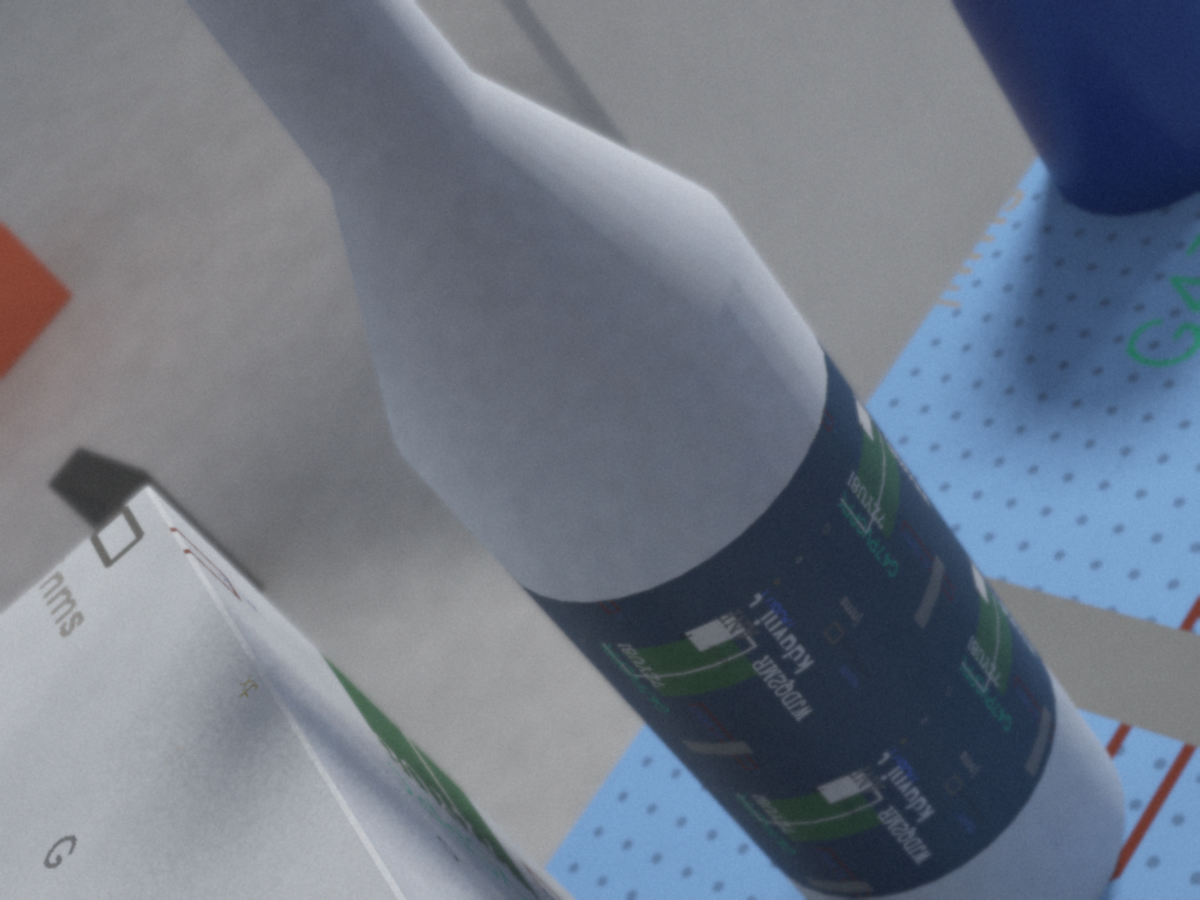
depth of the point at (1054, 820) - 49 centimetres
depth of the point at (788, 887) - 55 centimetres
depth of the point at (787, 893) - 55 centimetres
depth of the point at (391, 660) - 224 centimetres
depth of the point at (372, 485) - 246 centimetres
